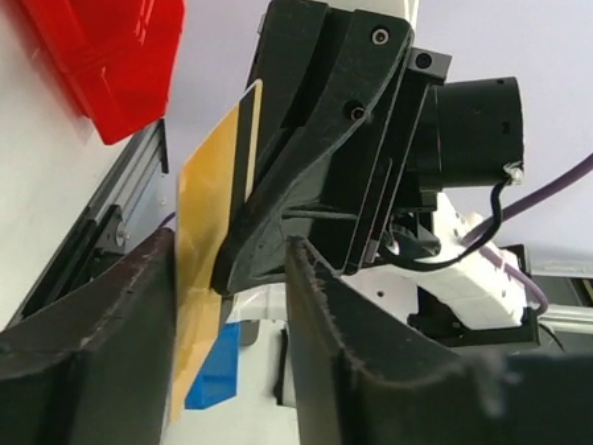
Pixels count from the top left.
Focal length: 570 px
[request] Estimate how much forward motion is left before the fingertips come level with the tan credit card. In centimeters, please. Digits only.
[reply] 1.4
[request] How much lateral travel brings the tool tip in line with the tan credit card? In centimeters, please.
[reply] 0.4 to the left
